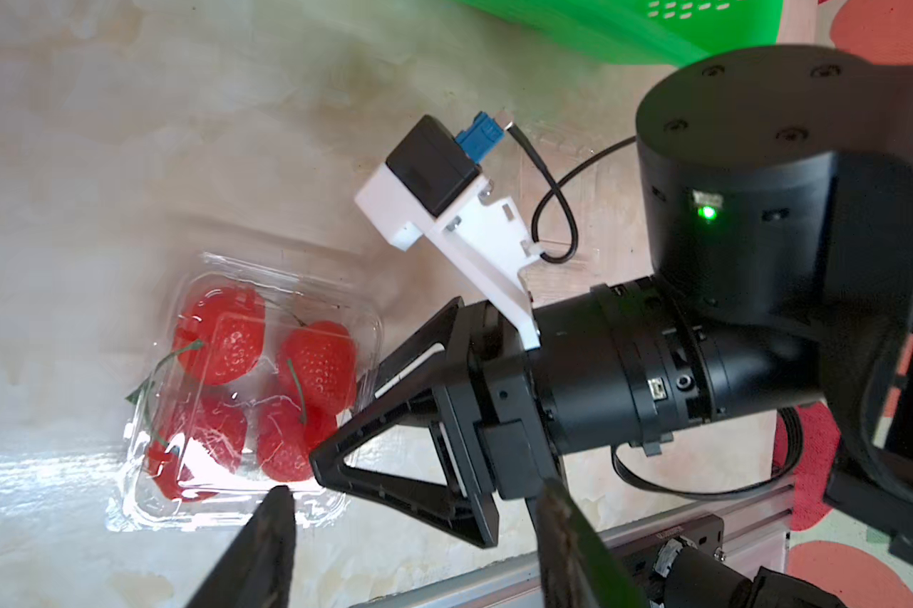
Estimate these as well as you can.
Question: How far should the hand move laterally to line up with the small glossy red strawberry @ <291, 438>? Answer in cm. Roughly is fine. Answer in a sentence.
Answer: The sideways correction needed to align the end effector with the small glossy red strawberry @ <291, 438> is 5 centimetres left.

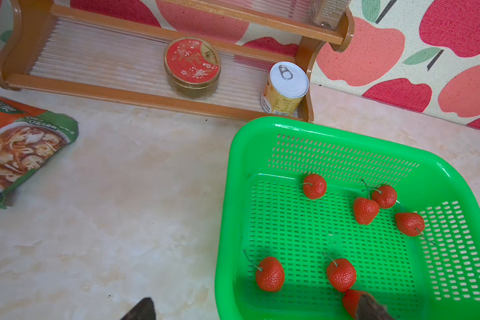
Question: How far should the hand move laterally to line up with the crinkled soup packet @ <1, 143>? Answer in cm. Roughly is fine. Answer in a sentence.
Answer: The sideways correction needed to align the end effector with the crinkled soup packet @ <1, 143> is 32 centimetres left.

